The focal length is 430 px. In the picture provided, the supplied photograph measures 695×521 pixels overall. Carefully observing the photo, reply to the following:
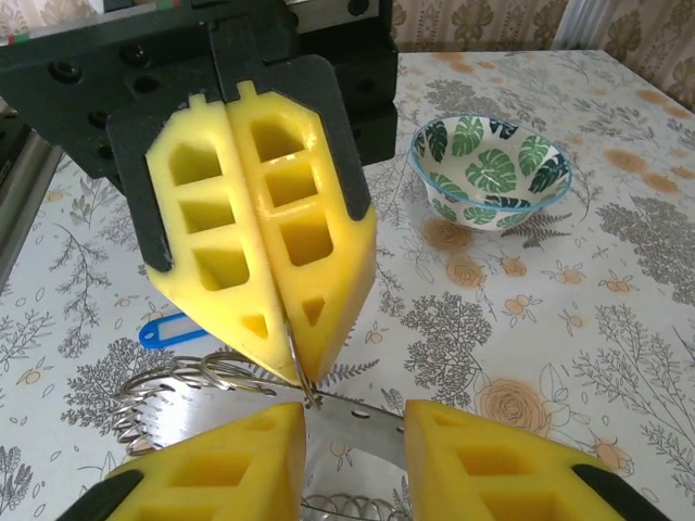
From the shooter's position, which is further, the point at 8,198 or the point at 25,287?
the point at 8,198

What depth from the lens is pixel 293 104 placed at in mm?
94

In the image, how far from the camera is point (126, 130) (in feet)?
0.303

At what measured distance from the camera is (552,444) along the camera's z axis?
69 millimetres

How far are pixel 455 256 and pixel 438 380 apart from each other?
10.7 cm

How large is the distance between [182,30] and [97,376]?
0.221m

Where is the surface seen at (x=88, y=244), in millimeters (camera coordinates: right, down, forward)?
(-196, -12, 314)

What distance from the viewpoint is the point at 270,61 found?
96 mm

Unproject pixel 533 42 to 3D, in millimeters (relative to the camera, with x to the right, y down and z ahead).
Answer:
(304, -362, 698)

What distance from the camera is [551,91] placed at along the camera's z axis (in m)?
0.533

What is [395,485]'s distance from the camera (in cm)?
21.5

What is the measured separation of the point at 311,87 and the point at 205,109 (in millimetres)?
24

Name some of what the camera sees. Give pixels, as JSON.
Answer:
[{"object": "flat grey keyring", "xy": [187, 413]}]

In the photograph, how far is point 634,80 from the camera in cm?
57.1

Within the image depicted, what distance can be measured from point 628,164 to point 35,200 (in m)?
0.553

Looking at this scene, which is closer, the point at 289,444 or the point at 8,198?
the point at 289,444

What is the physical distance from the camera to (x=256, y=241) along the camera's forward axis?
8.9 cm

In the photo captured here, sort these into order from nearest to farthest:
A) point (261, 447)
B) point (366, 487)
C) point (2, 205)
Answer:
point (261, 447) → point (366, 487) → point (2, 205)
